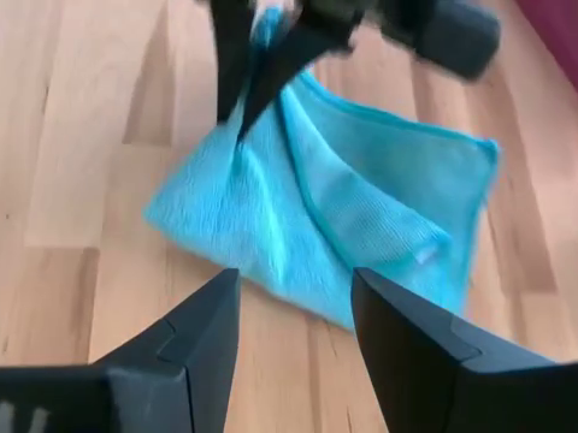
the towel located at (341,218) depth along approach from fingertips = 13.5 cm
the towel located at (341,218) lateral side relative to the gripper = right
